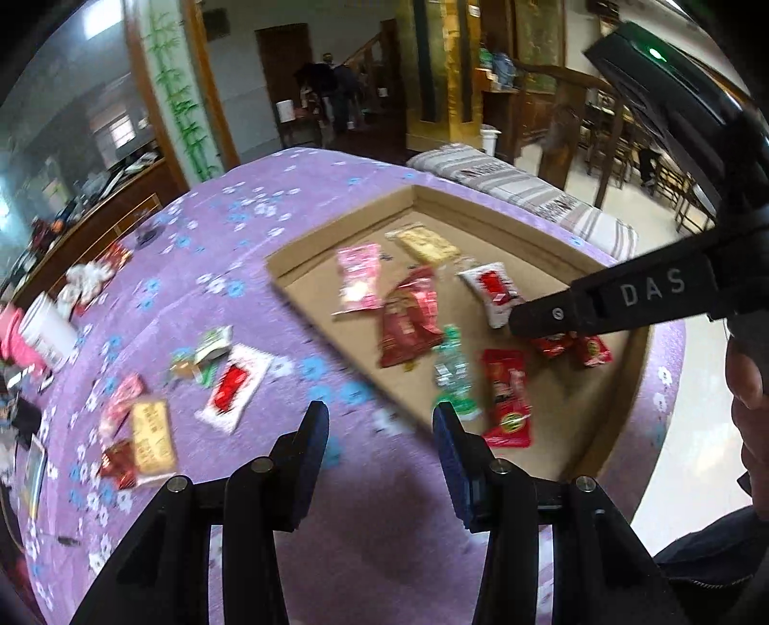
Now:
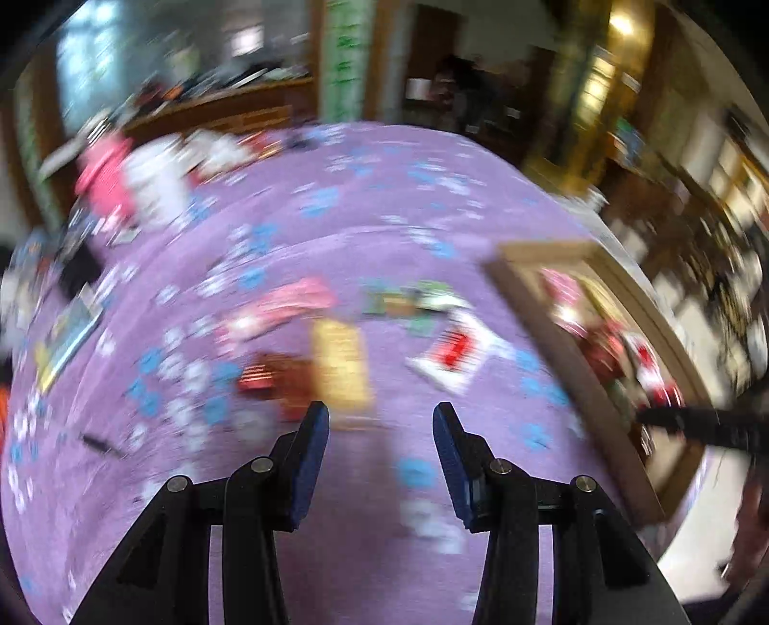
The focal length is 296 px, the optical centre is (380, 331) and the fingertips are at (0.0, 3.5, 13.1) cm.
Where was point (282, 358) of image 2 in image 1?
[117, 444]
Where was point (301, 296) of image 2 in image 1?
[126, 390]
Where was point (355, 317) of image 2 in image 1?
[166, 390]
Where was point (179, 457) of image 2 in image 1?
[100, 532]
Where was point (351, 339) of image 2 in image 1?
[156, 412]
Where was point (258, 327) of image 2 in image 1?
[112, 425]
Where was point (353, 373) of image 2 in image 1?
[160, 440]
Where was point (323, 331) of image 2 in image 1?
[138, 413]
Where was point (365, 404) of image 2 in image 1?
[168, 463]
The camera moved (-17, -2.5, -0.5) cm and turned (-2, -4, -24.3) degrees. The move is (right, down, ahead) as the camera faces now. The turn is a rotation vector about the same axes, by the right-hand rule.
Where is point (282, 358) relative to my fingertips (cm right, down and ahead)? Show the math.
In image 1: (117, 444)
Lens distortion: too large to triangulate
Depth by eye ≈ 18.1 cm
Right of the camera ≈ -6.2 cm
Down from the camera ≈ 1.7 cm
From the fingertips = (right, down, depth) − fingertips = (-6.2, 1.7, 18.1) − (0.0, 3.5, 13.1) = (-6.2, -1.8, 5.0) cm
Would the fingertips close on that exact spot? no
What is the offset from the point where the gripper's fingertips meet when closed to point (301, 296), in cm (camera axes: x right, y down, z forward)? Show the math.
In image 1: (126, 390)
Lens distortion: too large to triangulate
Depth by eye ≈ 22.4 cm
Right of the camera = (x − centre x) × depth / focal length = (301 − 380) × 22.4 / 296 = -6.0 cm
Down from the camera = (y − centre y) × depth / focal length = (296 − 331) × 22.4 / 296 = -2.6 cm
From the fingertips = (right, down, depth) − fingertips = (-6.0, -2.6, 22.4) − (0.0, 3.5, 13.1) = (-6.0, -6.1, 9.3) cm
Would the fingertips close on that exact spot? no
